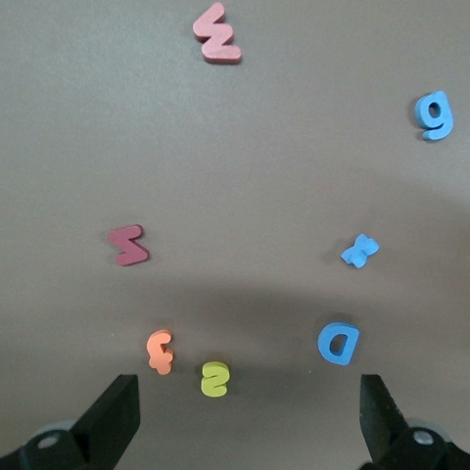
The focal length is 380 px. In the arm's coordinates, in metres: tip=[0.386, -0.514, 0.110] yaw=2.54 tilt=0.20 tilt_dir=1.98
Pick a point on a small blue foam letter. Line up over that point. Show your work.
Small blue foam letter: pixel (333, 330)
Going straight down, the gripper lands at: (232, 293)
Offset right in the image ≈ 0.075 m
Offset up in the image ≈ -0.033 m
Image right, in the arm's axes = (cos(yaw), sin(yaw)) = (cos(2.54), sin(2.54)) = (-0.824, 0.566)
Image up, in the arm's axes = (-sin(yaw), cos(yaw)) = (-0.566, -0.824)
Move = offset right * image right + offset up * image up = 0.075 * (-0.824, 0.566) + (-0.033) * (-0.566, -0.824) = (-0.043, 0.070) m
New position = tip + move = (0.386, -0.514) + (-0.043, 0.070) = (0.343, -0.444) m
Length of the move = sqrt((-0.043)^2 + 0.070^2) = 0.082 m
Lined up to begin with (within 0.02 m)? 0.082 >= 0.02, so no
